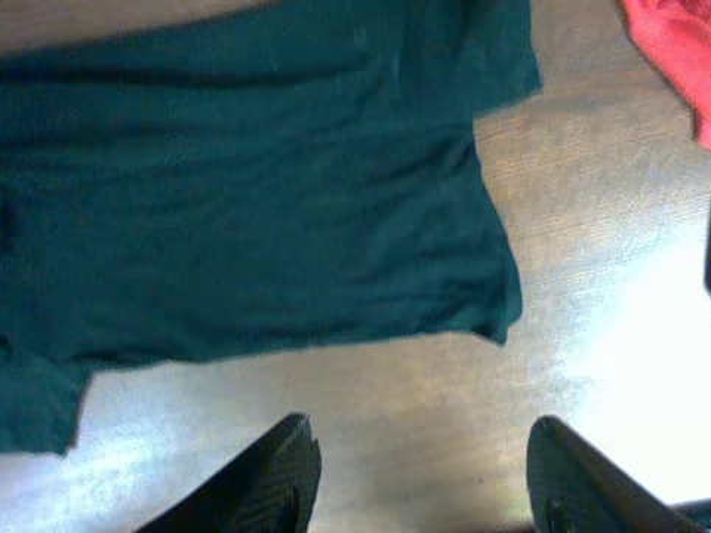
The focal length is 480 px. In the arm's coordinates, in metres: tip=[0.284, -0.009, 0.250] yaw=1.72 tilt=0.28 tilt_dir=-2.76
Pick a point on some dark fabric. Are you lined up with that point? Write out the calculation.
Dark fabric: pixel (222, 205)
Spot straight below the gripper: (445, 257)
Gap right in the picture ~ -0.164 m
Gap up in the picture ~ 0.036 m
Picture right, in the arm's axes = (cos(yaw), sin(yaw)) = (cos(1.72), sin(1.72)) = (-0.149, 0.989)
Picture up, in the arm's axes = (-sin(yaw), cos(yaw)) = (-0.989, -0.149)
Move = gap right * picture right + gap up * picture up = -0.164 * (-0.149, 0.989) + 0.036 * (-0.989, -0.149) = (-0.011, -0.168) m
Target = tip + move = (0.284, -0.009) + (-0.011, -0.168) = (0.273, -0.177) m
Distance to move = sqrt((-0.011)**2 + (-0.168)**2) = 0.168 m
Lined up (within 0.02 m)? 0.168 >= 0.02, so no
